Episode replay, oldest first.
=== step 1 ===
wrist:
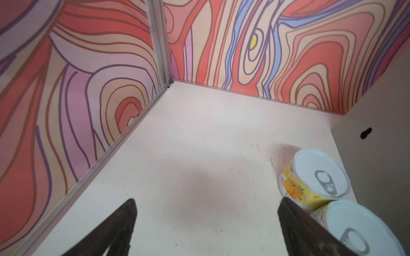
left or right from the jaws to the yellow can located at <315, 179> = right
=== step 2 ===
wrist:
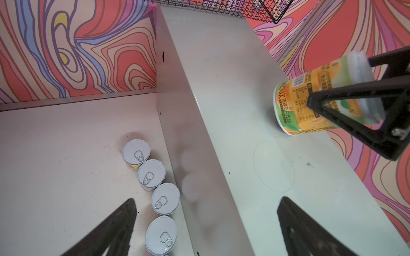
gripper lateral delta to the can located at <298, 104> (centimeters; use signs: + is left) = -11.5
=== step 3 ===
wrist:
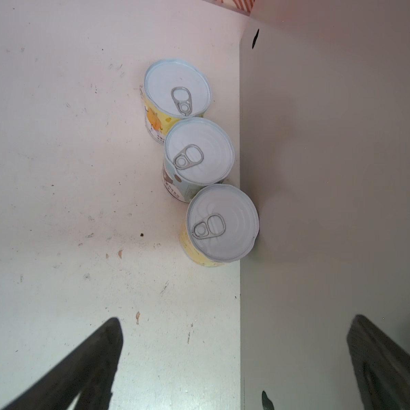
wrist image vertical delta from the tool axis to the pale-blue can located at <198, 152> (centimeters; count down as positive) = -2.2
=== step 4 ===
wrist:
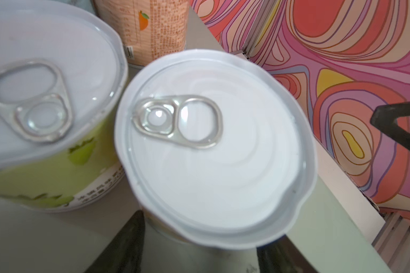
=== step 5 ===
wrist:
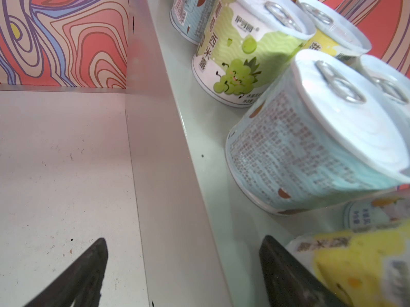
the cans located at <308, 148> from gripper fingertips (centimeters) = 7.8
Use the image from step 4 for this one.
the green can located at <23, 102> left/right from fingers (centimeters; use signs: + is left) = 5.7
